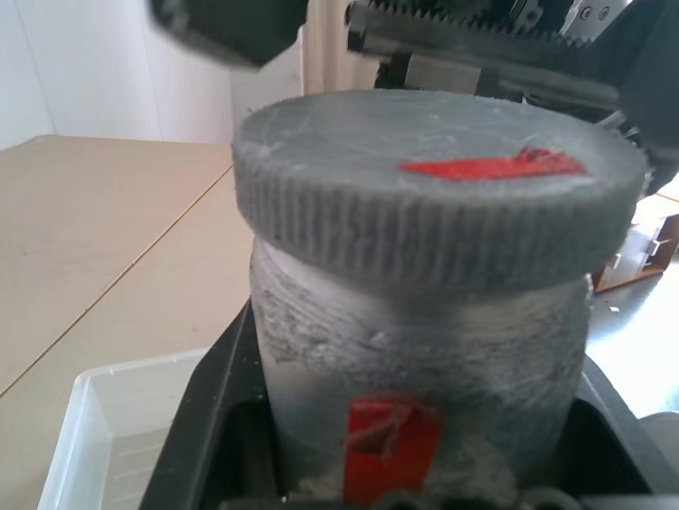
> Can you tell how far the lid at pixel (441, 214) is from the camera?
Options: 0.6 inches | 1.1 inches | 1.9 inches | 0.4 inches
1.9 inches
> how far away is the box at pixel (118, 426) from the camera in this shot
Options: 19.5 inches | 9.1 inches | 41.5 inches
9.1 inches
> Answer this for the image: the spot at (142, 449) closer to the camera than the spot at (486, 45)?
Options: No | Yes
No
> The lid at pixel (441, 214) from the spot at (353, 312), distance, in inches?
0.7 inches
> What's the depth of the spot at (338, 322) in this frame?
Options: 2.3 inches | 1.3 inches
2.3 inches
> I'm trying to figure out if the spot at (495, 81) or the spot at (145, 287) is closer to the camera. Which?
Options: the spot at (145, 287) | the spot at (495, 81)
the spot at (495, 81)
